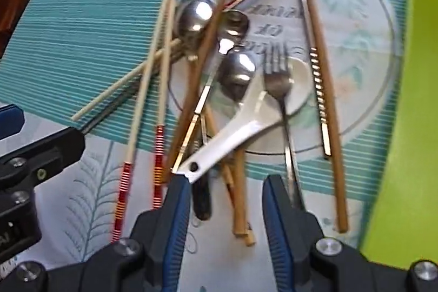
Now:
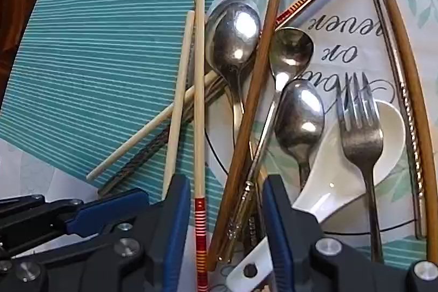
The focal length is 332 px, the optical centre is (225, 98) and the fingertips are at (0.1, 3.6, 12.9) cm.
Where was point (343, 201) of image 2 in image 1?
[263, 126]
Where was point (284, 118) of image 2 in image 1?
[225, 72]
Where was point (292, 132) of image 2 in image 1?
[230, 81]
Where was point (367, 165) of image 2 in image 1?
[282, 102]
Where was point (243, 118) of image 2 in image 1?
[195, 72]
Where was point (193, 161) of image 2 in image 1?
[157, 103]
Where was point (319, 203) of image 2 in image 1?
[245, 127]
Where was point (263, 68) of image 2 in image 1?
[212, 37]
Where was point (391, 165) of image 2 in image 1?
[300, 103]
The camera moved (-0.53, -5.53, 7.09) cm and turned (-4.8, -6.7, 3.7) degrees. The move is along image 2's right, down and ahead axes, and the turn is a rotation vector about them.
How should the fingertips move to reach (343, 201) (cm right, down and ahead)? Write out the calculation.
Same point in image 1: (263, 126)
Lens distortion: too large to triangulate
Depth by eye ≈ 15.6 cm
Right of the camera ≈ 6.0 cm
Down from the camera ≈ 5.3 cm
Offset = (right, down, depth) − fingertips = (6.0, 5.3, 15.6) − (0.1, 3.6, 12.9) = (5.9, 1.7, 2.7) cm
Is that point where the fingertips would close? no
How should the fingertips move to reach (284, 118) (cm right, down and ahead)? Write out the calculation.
Same point in image 1: (225, 72)
Lens distortion: small
With the camera's turn undone = (225, 72) rotated by (4.8, 6.7, -3.7) degrees = (262, 42)
Disparity in y = 42 − 118 = -76 px
Pixels from centre = 42 − 98 = -56 px
Depth = (focal length × move down − pixels from centre × move ahead) / disparity = (332 × (-5.53) − (-56) × 7.09) / (-76) = (-1835.96 − (-397.04)) / (-76) = -1438.92 / (-76) = 18.9 cm
Right of the camera = (x − centre x) × depth / focal length = (284 − 225) × 18.9 / 332 = 3.4 cm
Down from the camera = (y − centre y) × depth / focal length = (118 − 98) × 18.9 / 332 = 1.1 cm
Offset = (right, down, depth) − fingertips = (3.4, 1.1, 18.9) − (0.1, 3.6, 12.9) = (3.3, -2.5, 6.0) cm
Is that point where the fingertips would close? no
